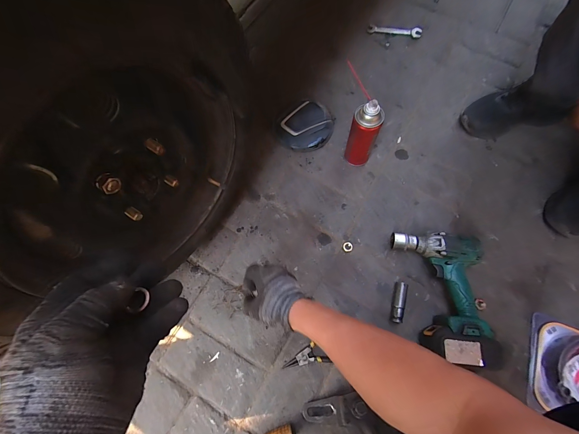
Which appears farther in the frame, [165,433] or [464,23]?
[464,23]

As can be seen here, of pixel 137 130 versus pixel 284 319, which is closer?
pixel 137 130

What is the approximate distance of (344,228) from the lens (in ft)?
1.936

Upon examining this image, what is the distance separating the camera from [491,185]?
616mm

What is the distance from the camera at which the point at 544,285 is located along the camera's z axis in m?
0.545

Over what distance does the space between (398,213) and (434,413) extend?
0.413m

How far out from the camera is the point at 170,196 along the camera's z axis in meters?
0.416

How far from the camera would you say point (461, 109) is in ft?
2.222

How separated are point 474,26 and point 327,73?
0.471 m

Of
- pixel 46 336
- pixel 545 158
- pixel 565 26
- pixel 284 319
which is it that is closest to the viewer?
pixel 46 336

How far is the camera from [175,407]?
19.18 inches

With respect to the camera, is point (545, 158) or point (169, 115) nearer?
point (169, 115)

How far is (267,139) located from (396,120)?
33.5 centimetres

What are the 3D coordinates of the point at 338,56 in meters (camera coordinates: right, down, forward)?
(0.142, -0.463, 0.760)

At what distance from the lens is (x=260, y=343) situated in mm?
520

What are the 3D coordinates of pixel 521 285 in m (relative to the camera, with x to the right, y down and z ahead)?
(0.480, 0.142, 0.544)

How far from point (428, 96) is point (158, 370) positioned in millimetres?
909

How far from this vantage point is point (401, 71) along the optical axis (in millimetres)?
740

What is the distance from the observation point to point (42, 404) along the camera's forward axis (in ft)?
0.441

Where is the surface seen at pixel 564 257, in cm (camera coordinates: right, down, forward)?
(58.9, 8.6, 56.3)

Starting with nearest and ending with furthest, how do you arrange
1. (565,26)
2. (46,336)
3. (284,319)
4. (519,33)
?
(46,336) < (284,319) < (565,26) < (519,33)

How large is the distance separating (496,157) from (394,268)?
39.3 cm
